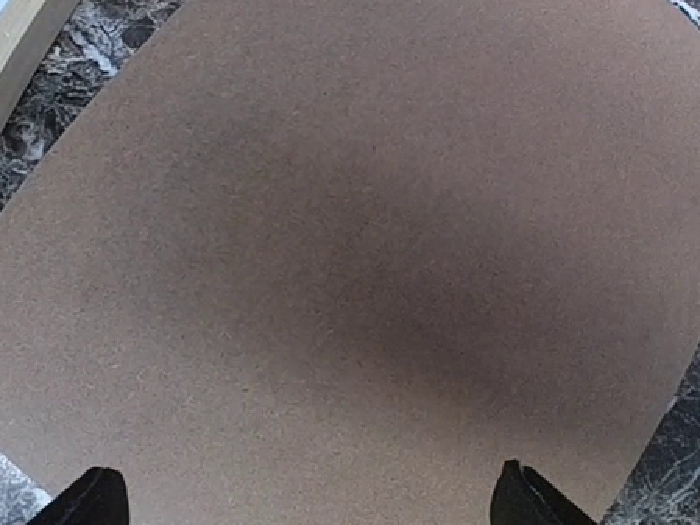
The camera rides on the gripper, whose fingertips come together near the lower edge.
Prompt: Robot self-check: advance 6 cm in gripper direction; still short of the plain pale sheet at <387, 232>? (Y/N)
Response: Y

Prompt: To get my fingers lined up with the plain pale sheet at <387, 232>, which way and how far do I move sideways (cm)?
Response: 3.1 cm to the right

